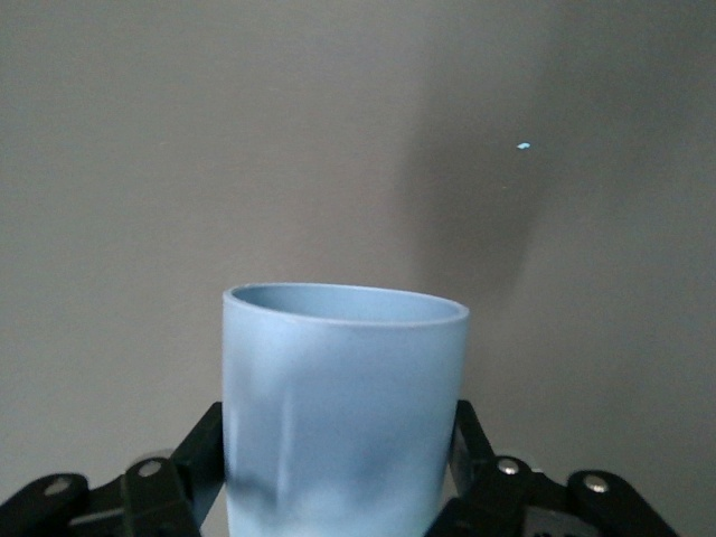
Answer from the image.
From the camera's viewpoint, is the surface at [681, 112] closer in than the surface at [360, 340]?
no
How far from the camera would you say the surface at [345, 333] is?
roughly 10.3 cm
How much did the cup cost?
Can't tell from the photo
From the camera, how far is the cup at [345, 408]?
roughly 10.8 cm
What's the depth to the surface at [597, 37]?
roughly 26.0 cm
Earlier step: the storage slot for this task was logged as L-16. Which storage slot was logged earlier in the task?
The storage slot logged earlier was L-16.
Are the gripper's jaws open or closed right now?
Partly open, around an object
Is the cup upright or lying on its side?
Upright
